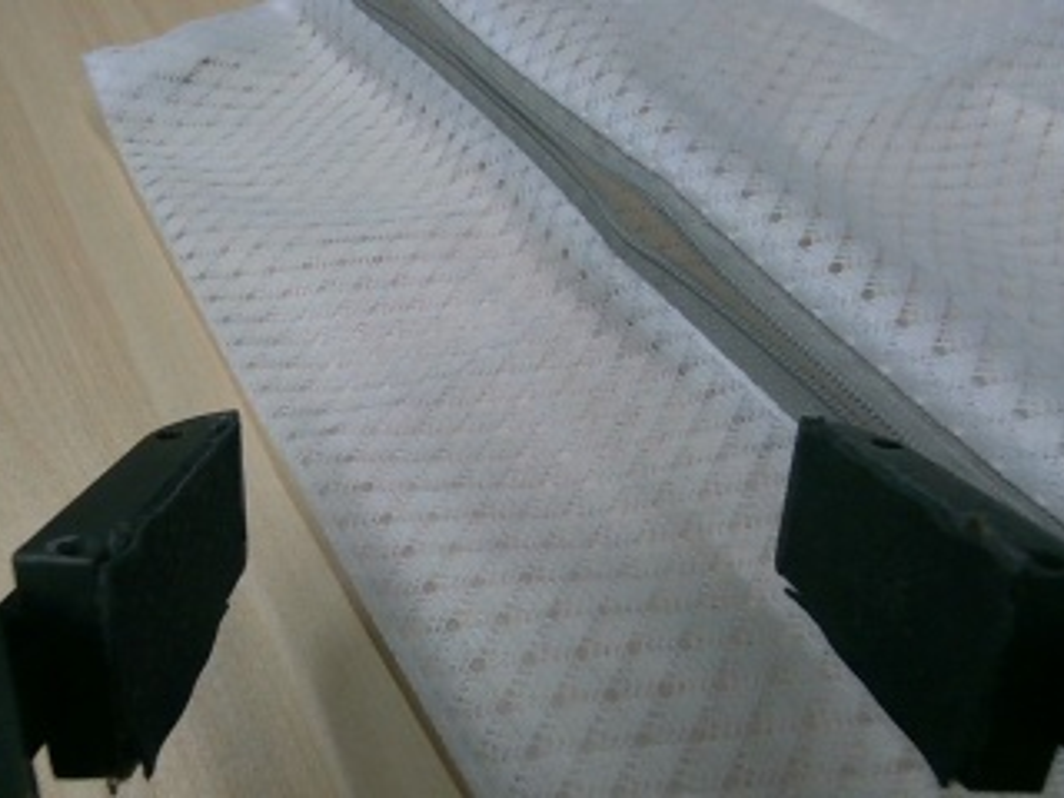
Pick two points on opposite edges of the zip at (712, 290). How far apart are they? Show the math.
Physical size ~ 1.5 cm
Opposite edges: (689, 318), (743, 255)
Apparent size = sqrt((743 - 689)**2 + (318 - 255)**2) = 83 px
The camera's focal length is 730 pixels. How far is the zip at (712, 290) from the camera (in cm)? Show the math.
Distance from the camera = focal length * physical size / apparent size = 730 * 1.5 / 83 = 13.2 cm
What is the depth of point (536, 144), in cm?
15.8
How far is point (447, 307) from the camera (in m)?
0.147
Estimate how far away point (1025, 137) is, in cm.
16.1
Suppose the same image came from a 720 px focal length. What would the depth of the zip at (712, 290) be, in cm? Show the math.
Distance from the camera = focal length * physical size / apparent size = 720 * 1.5 / 83 = 13.0 cm
